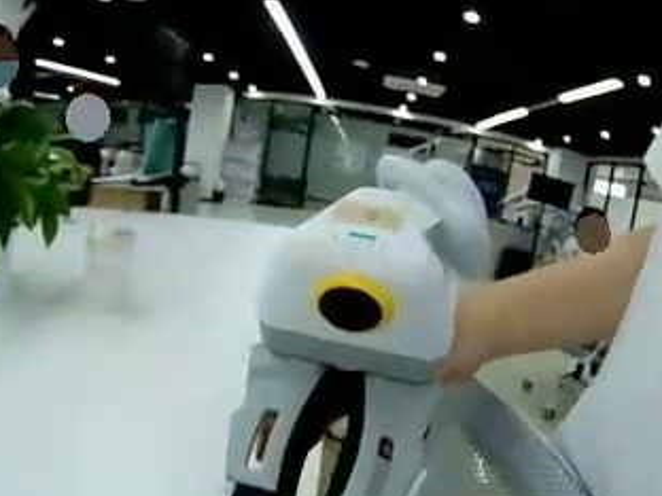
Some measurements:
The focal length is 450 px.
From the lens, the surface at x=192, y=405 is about 449 mm away.
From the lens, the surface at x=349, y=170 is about 5243 mm away.
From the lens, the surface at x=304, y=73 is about 4986 mm away.
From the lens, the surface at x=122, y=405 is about 417 mm away.
